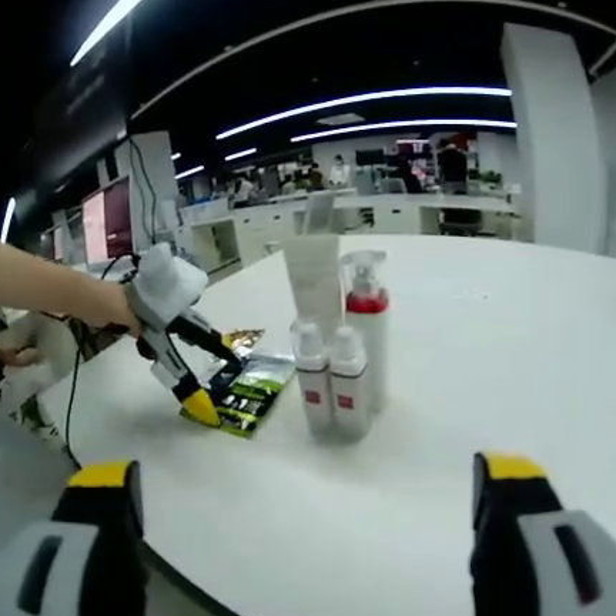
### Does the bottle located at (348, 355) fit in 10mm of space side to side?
no

